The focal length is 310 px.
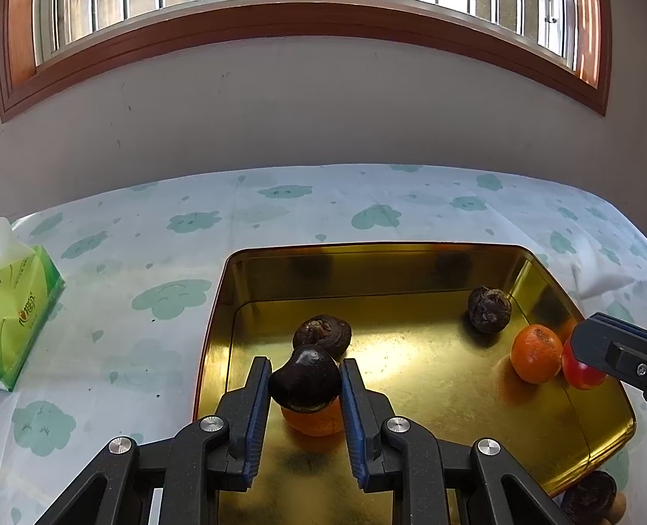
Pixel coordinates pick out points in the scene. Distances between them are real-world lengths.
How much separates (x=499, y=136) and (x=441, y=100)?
169 mm

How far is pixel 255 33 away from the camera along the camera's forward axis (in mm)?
404

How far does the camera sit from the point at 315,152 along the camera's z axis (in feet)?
1.827

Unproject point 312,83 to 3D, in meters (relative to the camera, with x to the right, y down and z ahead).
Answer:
(-0.015, -0.322, 0.479)

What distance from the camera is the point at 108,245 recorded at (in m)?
0.289

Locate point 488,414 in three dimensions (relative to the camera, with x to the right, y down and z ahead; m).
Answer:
(0.105, 0.092, 0.153)

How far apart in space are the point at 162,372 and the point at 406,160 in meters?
0.569

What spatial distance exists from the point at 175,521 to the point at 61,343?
9.14 inches

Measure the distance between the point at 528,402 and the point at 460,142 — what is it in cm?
56.2

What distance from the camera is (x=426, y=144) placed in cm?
56.8

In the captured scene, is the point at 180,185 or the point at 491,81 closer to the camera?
the point at 180,185

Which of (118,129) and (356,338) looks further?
(118,129)

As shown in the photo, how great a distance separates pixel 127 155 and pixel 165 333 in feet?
1.592

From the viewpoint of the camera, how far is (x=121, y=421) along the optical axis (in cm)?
13.8

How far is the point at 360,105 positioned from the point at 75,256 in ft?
1.691

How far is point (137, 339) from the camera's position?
0.625 ft

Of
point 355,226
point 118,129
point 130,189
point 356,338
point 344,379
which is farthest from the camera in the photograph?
point 118,129

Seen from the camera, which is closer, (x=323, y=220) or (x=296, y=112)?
(x=323, y=220)

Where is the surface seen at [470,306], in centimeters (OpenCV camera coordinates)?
(11.1, 3.1, 21.0)

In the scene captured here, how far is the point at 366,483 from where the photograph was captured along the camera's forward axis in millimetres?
63

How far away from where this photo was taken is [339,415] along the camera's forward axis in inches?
5.28

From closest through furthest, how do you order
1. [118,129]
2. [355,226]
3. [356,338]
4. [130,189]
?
[356,338]
[355,226]
[130,189]
[118,129]

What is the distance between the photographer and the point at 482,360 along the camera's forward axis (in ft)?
0.612
